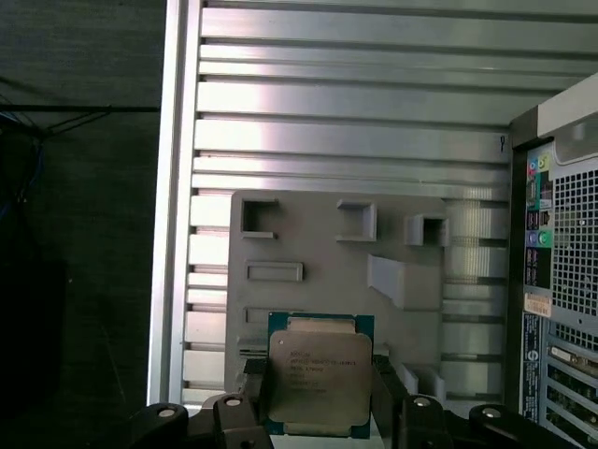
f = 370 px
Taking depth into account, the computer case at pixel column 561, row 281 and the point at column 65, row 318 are 137.5 centimetres apart.
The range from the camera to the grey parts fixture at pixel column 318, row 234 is 37.7 centimetres.
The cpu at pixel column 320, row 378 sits 15.2 centimetres from the camera.
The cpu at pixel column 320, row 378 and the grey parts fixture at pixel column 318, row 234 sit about 23.2 centimetres from each other.
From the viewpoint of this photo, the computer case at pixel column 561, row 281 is 31.5 centimetres away.
